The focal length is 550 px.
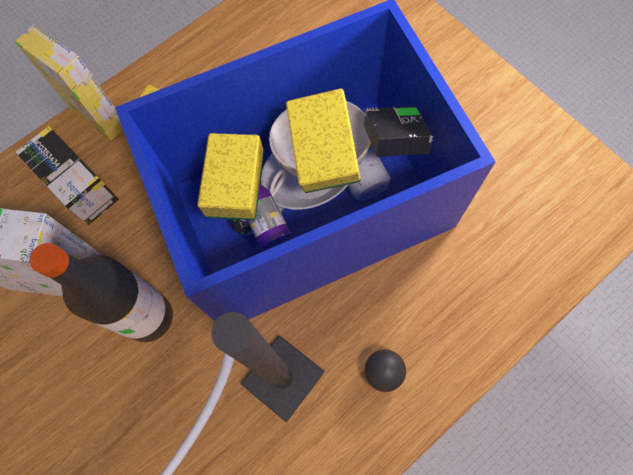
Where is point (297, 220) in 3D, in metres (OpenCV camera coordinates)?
(-0.029, -0.026, 0.843)

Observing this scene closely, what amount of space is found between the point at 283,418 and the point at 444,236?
35.6 cm

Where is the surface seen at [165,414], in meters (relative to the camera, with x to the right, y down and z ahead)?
(-0.210, 0.246, 0.759)

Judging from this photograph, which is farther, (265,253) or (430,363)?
(430,363)

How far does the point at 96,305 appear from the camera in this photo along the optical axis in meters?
0.601

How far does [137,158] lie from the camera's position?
0.643 meters

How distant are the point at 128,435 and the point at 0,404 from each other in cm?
19.3

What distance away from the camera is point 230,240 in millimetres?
836

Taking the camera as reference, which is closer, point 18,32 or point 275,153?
point 275,153

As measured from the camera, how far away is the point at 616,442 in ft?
4.464

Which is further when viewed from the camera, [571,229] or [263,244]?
[571,229]

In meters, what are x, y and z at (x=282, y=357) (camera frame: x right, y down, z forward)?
(-0.047, 0.168, 0.765)

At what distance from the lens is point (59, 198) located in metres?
0.782

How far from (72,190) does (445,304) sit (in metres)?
0.565

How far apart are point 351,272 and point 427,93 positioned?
278 millimetres

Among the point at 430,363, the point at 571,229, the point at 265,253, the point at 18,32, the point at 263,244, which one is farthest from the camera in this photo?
the point at 18,32

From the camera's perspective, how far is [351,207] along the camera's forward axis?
0.848m

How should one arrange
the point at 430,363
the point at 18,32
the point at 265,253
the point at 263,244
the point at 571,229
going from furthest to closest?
the point at 18,32 > the point at 571,229 > the point at 430,363 > the point at 263,244 > the point at 265,253

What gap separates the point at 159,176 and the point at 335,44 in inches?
11.32

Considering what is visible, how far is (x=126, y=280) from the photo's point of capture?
0.629m

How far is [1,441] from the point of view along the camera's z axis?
0.754 m

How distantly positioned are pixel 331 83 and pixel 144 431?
0.559m

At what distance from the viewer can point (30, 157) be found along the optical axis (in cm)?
80.4
